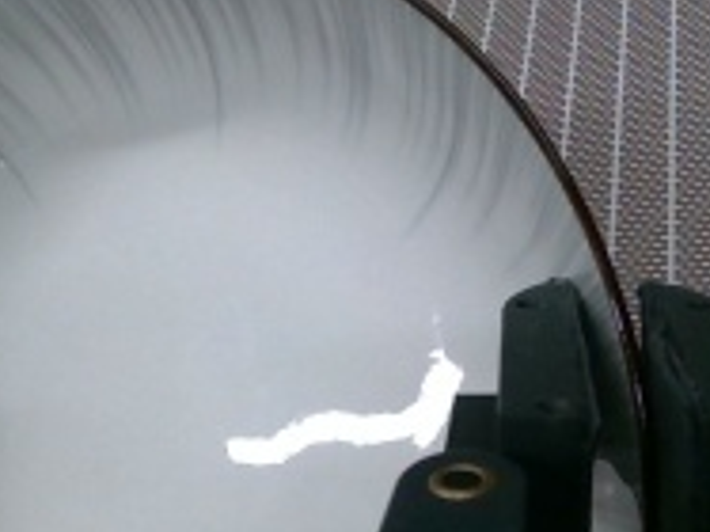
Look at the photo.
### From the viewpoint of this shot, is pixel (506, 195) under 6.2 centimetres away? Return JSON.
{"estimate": false}

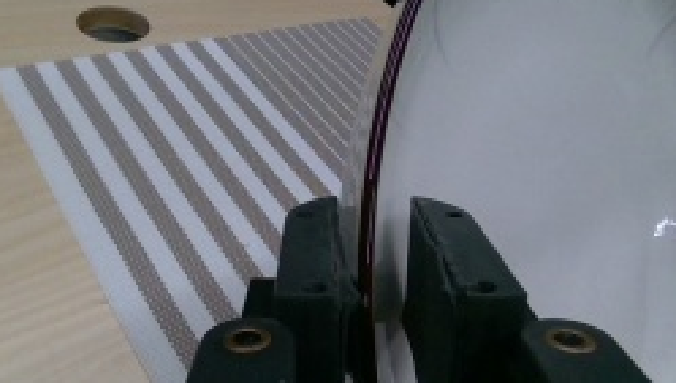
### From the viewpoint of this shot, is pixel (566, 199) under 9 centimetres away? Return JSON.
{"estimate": false}

